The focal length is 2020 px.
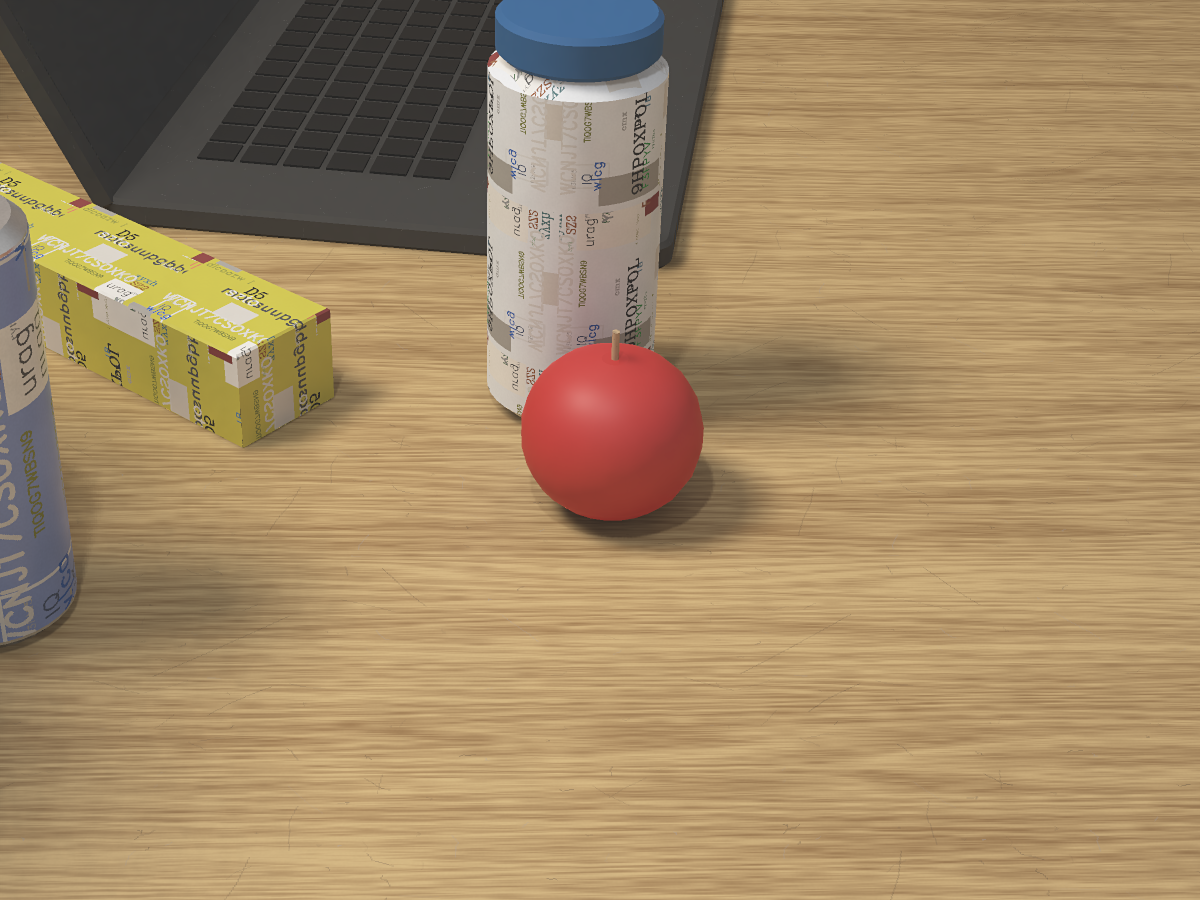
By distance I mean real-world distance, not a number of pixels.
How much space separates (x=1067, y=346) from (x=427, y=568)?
28.5 centimetres

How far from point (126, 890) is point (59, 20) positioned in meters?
0.441

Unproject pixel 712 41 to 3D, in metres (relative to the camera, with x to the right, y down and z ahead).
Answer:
(0.056, -0.205, 1.013)

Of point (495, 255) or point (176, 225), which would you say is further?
point (176, 225)

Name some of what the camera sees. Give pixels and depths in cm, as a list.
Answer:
- jar (572,182): 66.5 cm

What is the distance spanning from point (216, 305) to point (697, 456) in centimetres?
18.3

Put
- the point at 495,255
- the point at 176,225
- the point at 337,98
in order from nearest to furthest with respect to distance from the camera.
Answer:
the point at 495,255 < the point at 176,225 < the point at 337,98

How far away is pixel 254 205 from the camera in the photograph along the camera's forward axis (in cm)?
84.0

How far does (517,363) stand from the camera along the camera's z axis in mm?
710

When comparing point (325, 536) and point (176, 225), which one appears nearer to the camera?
point (325, 536)

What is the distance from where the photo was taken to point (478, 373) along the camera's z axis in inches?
29.75

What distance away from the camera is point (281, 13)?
102.2cm

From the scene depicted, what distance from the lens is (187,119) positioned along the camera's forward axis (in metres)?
0.910

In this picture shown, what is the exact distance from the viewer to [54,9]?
841 mm

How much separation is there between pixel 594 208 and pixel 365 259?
184 millimetres

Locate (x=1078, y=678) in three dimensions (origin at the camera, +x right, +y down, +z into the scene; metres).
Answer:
(0.146, 0.070, 0.616)

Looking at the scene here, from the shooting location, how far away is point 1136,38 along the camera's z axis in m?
1.064

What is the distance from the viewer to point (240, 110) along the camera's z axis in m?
0.918
